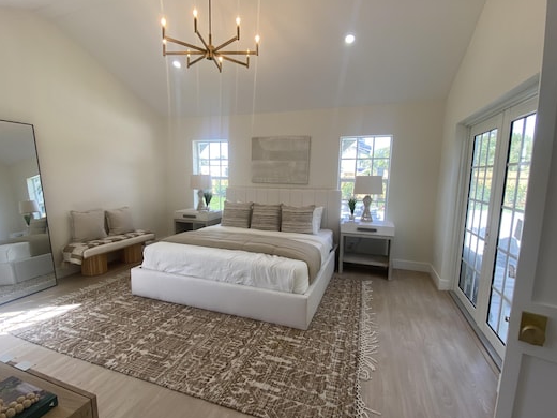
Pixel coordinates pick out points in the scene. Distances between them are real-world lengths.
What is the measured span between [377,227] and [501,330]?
5.87 ft

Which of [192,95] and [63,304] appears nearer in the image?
[63,304]

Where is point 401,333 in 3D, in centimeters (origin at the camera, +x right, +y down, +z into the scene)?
(111, 114, 256)

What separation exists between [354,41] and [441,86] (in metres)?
1.38

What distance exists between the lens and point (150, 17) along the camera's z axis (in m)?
3.28

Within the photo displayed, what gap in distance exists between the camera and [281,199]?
4618 millimetres

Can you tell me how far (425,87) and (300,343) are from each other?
11.7ft

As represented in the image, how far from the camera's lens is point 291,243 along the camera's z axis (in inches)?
122

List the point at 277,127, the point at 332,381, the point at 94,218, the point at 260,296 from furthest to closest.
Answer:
the point at 277,127, the point at 94,218, the point at 260,296, the point at 332,381

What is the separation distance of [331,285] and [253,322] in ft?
4.33

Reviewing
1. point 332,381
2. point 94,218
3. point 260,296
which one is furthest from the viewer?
point 94,218

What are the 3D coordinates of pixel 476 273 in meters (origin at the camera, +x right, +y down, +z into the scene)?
(2.00, 0.66, 2.88)

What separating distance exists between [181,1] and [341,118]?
2.58 meters

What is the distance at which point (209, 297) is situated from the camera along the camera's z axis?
2.76 m

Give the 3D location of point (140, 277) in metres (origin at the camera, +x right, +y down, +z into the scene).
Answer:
(-1.54, 0.76, 3.02)

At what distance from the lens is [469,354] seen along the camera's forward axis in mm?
2302

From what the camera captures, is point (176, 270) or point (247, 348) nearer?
point (247, 348)

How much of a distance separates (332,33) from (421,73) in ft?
4.18

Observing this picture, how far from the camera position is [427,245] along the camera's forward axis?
4.14m

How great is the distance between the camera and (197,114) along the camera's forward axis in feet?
16.7

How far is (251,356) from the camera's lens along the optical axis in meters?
2.15

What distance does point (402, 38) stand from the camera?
10.4ft

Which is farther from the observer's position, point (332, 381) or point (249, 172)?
point (249, 172)
